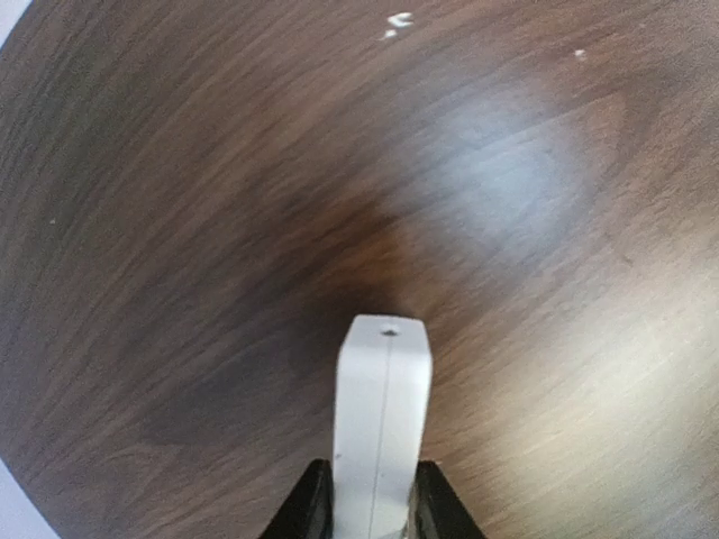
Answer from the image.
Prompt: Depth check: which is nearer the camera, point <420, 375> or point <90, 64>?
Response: point <420, 375>

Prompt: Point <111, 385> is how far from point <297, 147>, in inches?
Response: 4.8 inches

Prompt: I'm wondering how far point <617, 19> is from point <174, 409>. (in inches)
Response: 8.3 inches

